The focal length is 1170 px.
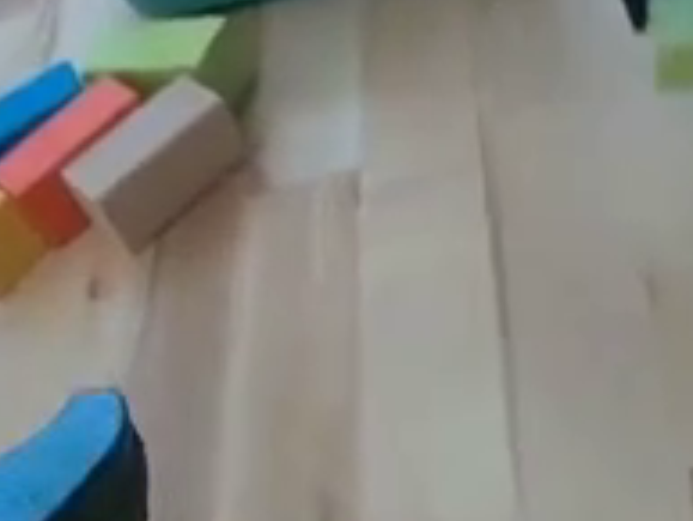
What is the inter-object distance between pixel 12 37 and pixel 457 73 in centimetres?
25.9

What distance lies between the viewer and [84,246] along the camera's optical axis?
44.7cm

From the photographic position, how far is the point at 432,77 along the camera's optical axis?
1.451 feet

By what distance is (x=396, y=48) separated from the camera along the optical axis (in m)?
0.463

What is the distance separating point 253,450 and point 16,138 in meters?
0.187

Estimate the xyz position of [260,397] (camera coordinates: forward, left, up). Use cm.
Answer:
(36.4, 2.7, -4.3)

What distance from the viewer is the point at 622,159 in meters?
0.380

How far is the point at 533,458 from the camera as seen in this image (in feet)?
1.036

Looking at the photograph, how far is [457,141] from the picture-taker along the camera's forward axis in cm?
41.3

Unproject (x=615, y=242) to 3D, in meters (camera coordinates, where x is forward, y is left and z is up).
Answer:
(0.357, -0.082, 0.006)

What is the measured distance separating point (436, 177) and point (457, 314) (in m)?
0.063

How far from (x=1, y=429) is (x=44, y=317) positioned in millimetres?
49

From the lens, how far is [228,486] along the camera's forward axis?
344 mm

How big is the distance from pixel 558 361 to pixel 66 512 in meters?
0.268

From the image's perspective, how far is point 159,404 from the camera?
377mm

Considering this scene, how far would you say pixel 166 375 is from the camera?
385 mm

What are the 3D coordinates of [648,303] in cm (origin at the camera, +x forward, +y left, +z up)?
(33.7, -8.7, -1.2)

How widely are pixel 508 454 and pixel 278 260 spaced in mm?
121
